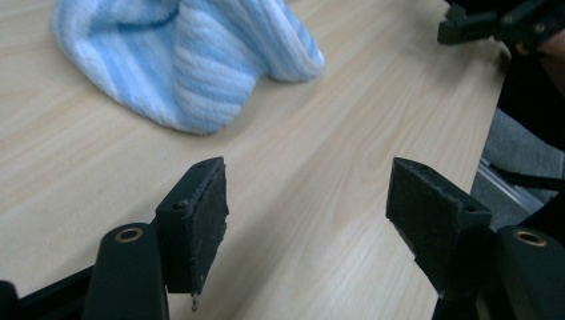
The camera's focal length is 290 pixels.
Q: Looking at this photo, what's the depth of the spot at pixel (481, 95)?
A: 28.8 centimetres
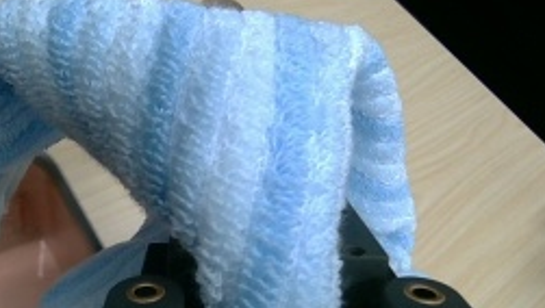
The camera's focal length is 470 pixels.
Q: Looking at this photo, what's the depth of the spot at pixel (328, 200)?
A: 7.7 centimetres
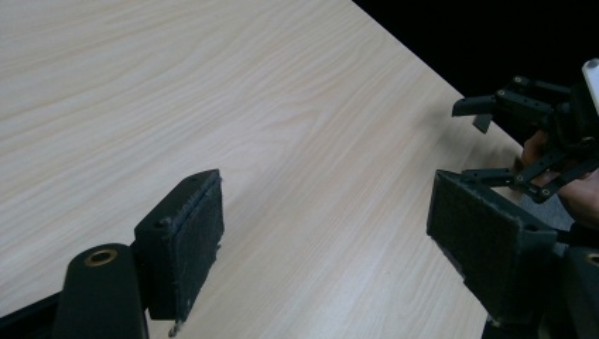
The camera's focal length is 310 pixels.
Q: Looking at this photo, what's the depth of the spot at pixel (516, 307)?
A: 6.8 centimetres
